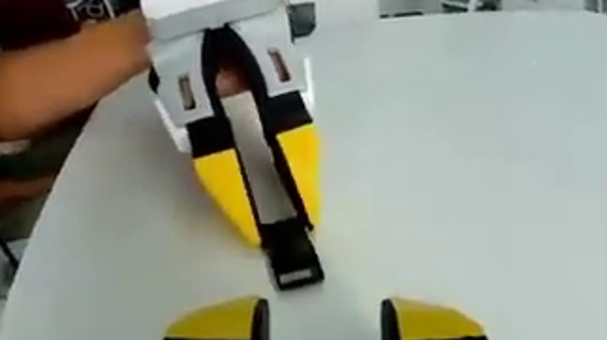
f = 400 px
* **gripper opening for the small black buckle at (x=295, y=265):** 2.1 cm
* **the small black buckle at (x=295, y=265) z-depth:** 16.1 cm
